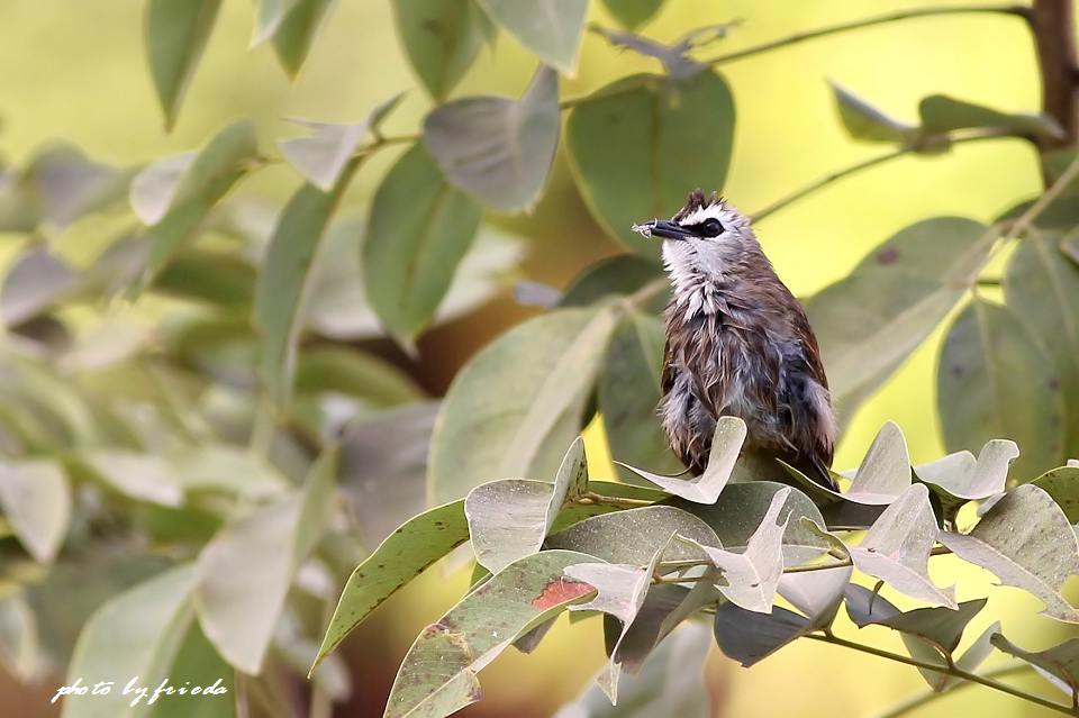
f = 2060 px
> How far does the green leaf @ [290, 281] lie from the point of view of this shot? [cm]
96.7 centimetres
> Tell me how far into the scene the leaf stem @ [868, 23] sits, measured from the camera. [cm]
95.7 centimetres
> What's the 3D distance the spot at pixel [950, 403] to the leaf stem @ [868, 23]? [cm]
19.3 centimetres
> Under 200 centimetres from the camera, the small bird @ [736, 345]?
yes
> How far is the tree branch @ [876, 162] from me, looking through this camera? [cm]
94.1 centimetres
